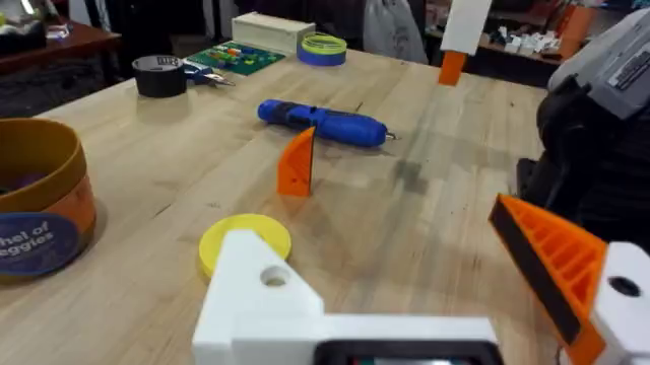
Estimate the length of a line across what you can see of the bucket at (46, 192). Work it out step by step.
True span ~ 14.7 cm
Opposite edges: (47, 121), (47, 273)
Span in pixels = 273 - 121 = 152 px
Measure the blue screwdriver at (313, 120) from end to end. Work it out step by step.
True span ~ 22.4 cm
Opposite edges: (258, 110), (394, 137)
Span in pixels = sqrt((394 - 258)**2 + (137 - 110)**2) = 139 px
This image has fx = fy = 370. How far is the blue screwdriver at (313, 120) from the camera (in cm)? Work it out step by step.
Distance = focal length * true span / span in pixels = 370 * 22.4 / 139 = 59.6 cm
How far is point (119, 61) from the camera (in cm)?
196.1
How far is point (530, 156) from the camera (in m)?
0.589
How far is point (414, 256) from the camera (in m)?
0.392
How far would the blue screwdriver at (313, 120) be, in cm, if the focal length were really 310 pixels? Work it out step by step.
Distance = focal length * true span / span in pixels = 310 * 22.4 / 139 = 50.0 cm
